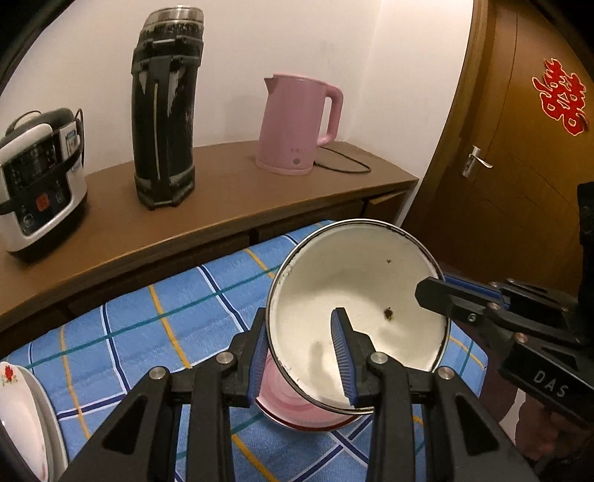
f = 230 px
### Give an estimate of the distance between the white enamel bowl at pixel (356, 297) and the spot at (231, 376).
10.8cm

### What's the 3D distance the tall black flask at pixel (165, 104) to the wooden sideboard at pixel (223, 185)?
20.3cm

### Please tell me the depth of the blue checked cloth at pixel (149, 326) as seen from the camera.
21.7cm

### What's the distance to the tall black flask at pixel (165, 104) from the camera position?
21.3cm

### How much further away from here is the wooden sideboard at pixel (223, 185) than the white enamel bowl at pixel (356, 297)?
24.7cm

### Depth to the pink kettle at pixel (297, 126), please.
42.7cm

### Say the depth of the spot at (304, 324).
13.2cm

### Is the spot at (287, 303) nearer the camera than the spot at (178, 274), or is it the reverse?
The spot at (287, 303)

